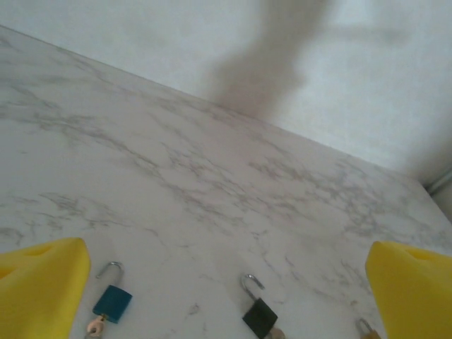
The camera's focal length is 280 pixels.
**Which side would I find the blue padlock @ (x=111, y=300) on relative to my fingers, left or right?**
I'm going with left.

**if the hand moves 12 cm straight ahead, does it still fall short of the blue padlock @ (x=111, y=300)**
No

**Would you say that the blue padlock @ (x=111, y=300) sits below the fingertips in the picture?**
Yes.

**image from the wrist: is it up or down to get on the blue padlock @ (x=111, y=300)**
In the picture, down.

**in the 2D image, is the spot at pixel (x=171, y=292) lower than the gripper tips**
Yes.

